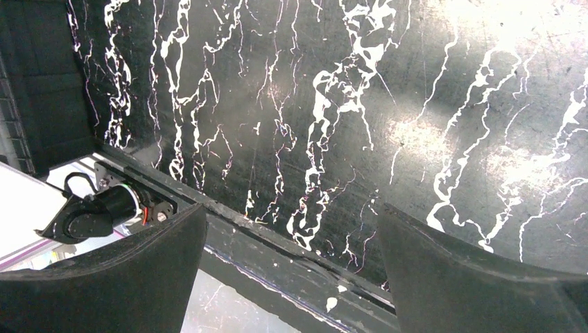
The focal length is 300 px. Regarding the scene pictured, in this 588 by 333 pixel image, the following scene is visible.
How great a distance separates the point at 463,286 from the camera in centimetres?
7.3

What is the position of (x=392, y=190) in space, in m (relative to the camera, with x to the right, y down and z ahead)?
(0.098, 0.021, 0.302)

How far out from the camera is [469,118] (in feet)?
0.815

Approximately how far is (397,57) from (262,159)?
187 mm

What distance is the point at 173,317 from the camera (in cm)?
10.7

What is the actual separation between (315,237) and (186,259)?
0.864 ft

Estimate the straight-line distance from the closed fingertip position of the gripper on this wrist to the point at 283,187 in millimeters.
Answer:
217

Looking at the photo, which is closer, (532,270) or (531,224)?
(532,270)

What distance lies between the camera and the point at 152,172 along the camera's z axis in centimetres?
48.0

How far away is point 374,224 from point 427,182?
2.95 inches

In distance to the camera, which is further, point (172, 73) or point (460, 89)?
point (172, 73)

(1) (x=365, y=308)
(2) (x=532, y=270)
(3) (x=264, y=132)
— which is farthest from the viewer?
(1) (x=365, y=308)

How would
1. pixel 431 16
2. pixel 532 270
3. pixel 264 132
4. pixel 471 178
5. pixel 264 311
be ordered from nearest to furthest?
pixel 532 270 → pixel 431 16 → pixel 471 178 → pixel 264 132 → pixel 264 311

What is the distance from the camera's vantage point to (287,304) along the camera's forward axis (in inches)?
17.13

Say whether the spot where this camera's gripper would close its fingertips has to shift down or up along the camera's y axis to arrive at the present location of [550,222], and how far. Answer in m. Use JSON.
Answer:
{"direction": "down", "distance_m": 0.025}

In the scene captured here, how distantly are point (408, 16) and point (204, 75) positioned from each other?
0.765 ft

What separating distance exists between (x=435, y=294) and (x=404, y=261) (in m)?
0.024

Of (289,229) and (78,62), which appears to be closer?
(289,229)

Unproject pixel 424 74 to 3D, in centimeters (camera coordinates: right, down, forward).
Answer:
(11.0, -8.0, 25.2)

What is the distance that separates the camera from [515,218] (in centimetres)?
25.8

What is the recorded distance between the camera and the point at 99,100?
0.479 m

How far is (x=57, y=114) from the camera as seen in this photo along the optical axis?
45.9 cm

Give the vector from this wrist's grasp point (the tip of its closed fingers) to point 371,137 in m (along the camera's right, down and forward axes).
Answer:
(0.077, -0.050, 0.144)

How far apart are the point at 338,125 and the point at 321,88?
0.135 feet

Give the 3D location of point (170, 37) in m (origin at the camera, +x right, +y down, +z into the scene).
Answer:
(-0.151, -0.161, 0.366)

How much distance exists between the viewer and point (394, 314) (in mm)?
359

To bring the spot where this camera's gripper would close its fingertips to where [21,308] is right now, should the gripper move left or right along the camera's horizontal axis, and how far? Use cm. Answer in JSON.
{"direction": "left", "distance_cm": 4.4}
